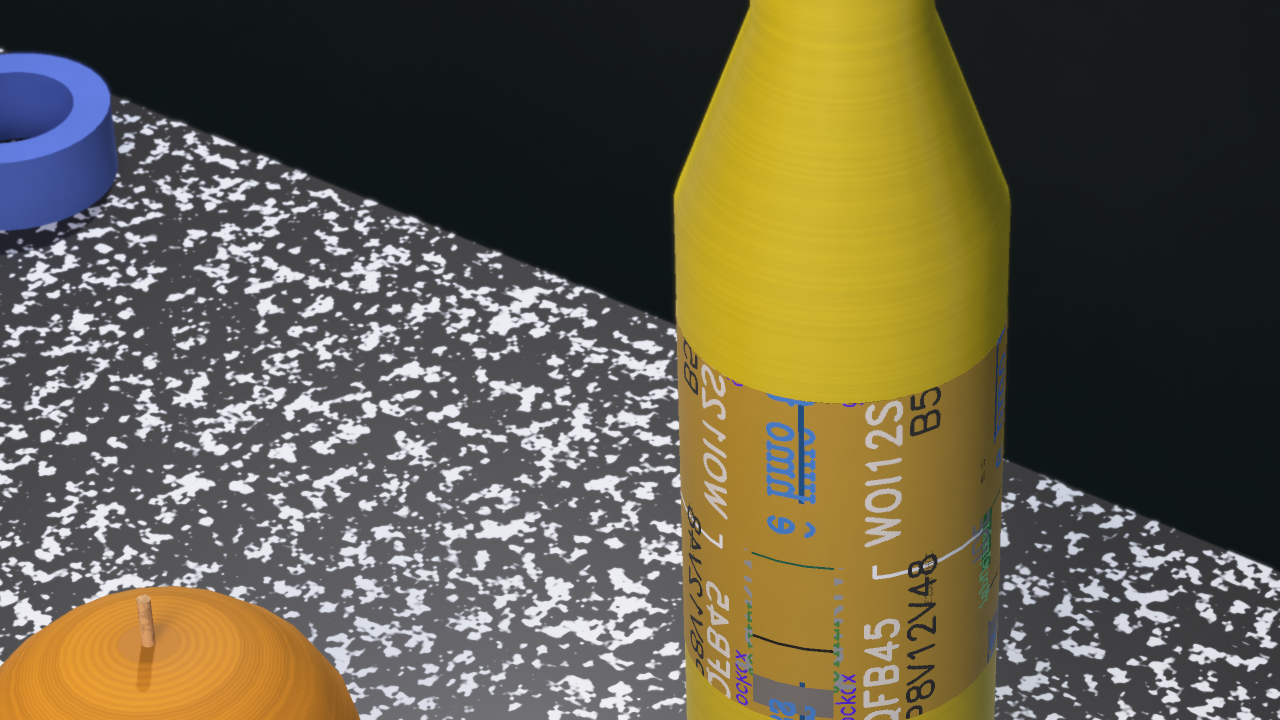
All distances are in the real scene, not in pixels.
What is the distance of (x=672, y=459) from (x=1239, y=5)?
0.359 metres

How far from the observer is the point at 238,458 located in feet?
3.004

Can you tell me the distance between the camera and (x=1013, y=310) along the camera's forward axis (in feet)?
4.331

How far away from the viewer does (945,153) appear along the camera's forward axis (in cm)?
71.9

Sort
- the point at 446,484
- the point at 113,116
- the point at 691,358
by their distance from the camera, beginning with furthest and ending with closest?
the point at 113,116 → the point at 446,484 → the point at 691,358

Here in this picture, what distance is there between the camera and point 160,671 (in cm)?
74.8

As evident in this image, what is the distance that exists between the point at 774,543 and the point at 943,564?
3.2cm

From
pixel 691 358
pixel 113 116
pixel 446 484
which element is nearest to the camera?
pixel 691 358

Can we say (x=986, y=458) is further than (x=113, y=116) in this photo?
No

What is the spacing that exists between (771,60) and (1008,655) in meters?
0.188

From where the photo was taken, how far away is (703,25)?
4.405 ft

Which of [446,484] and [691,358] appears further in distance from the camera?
[446,484]

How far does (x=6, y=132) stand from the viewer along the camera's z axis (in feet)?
3.354

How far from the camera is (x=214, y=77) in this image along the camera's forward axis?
1.509 meters

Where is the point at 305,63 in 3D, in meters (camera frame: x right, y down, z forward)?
(-0.118, -0.105, 1.474)

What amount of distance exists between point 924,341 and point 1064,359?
0.594 meters

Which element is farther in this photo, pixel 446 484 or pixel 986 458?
pixel 446 484

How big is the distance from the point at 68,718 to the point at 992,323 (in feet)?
0.587

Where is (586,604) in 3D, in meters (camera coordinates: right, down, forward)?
(-0.011, 0.051, 0.871)

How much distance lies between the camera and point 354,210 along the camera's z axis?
3.262ft

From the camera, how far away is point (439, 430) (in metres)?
0.922

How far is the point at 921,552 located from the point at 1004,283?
0.171ft

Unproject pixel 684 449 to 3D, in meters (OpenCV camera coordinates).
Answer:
(0.008, 0.016, 0.766)
